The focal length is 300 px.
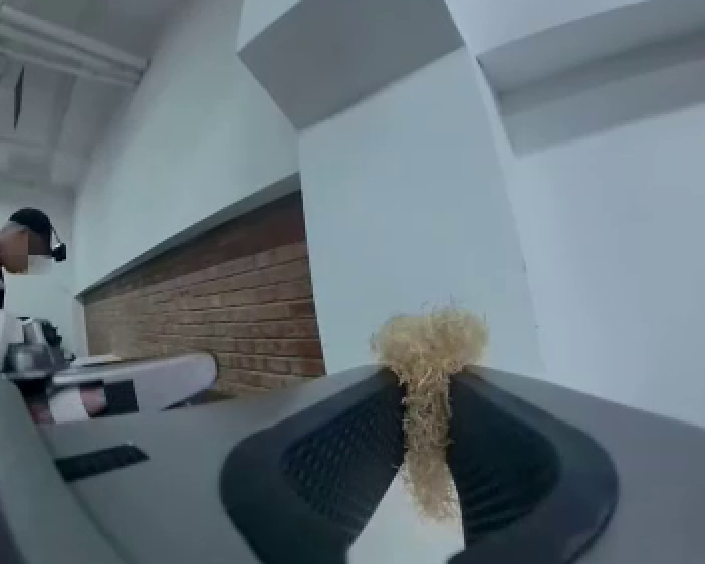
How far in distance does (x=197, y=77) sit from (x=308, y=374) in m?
1.255

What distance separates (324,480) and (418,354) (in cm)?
4.7

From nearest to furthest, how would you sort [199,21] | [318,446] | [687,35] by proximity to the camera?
[318,446] → [687,35] → [199,21]

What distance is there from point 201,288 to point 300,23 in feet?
3.801

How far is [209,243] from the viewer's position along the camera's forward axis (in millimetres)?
1249

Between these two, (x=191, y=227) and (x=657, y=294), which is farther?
(x=191, y=227)

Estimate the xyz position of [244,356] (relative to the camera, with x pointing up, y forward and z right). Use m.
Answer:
(-0.280, 1.164, -0.404)

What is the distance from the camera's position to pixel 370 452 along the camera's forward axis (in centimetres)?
10.0

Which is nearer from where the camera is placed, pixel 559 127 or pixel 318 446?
pixel 318 446

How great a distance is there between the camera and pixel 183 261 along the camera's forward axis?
1420 millimetres

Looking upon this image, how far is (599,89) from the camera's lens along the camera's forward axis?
36.6cm

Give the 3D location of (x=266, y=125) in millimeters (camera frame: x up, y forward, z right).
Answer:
(419, 778, -257)

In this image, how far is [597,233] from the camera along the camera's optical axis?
0.420m

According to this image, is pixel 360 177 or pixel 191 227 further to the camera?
pixel 191 227

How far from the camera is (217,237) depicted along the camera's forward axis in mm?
1202

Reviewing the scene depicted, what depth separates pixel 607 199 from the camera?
399mm

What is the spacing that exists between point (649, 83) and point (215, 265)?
1.456m

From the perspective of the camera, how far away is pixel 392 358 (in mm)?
104

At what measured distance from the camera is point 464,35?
0.362 metres

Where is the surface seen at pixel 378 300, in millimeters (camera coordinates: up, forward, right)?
(-31, 519, 43)

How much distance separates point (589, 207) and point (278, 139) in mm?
744

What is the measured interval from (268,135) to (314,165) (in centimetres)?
28.7

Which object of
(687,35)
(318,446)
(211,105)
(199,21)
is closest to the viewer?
(318,446)
